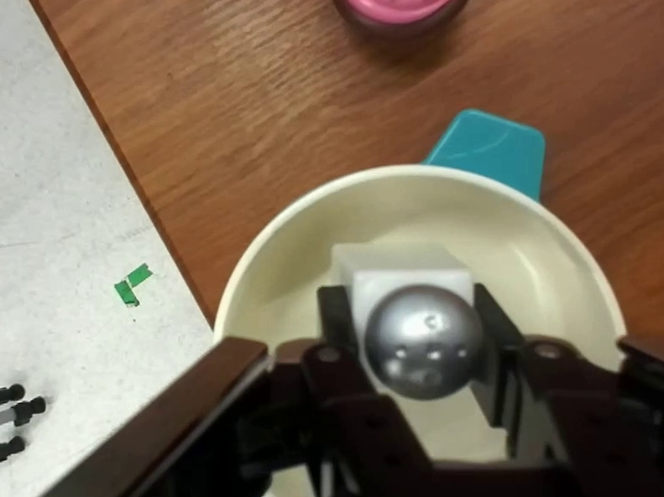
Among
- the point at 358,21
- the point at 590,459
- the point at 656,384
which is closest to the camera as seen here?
the point at 590,459

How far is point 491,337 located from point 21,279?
101.8 centimetres

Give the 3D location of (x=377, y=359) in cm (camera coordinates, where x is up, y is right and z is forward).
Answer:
(-2.5, 1.0, 13.7)

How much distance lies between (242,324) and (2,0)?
3.308ft

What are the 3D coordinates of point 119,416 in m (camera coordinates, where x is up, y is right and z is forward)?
(-0.277, -0.351, 0.992)

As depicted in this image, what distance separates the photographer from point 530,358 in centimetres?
12.3

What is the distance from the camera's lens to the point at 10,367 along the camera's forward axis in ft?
3.289

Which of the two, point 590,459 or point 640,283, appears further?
point 640,283

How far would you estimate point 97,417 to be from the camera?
0.995 m

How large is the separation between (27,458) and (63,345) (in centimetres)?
20.6

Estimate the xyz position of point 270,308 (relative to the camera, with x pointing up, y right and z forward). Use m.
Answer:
(-0.022, -0.023, 0.225)

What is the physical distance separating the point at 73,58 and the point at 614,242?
0.227 m

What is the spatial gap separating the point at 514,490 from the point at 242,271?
11.4 centimetres

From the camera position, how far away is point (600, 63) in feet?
0.775

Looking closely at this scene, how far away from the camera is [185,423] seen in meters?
0.098

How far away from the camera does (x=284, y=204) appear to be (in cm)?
24.7

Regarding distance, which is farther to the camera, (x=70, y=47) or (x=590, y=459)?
(x=70, y=47)

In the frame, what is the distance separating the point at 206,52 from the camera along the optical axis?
246 mm

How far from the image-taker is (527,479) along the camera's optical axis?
90mm

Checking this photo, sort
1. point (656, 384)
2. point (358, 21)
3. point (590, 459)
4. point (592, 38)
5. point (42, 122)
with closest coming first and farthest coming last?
1. point (590, 459)
2. point (656, 384)
3. point (358, 21)
4. point (592, 38)
5. point (42, 122)

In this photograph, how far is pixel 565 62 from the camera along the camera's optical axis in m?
0.237

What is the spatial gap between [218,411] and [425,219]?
131mm
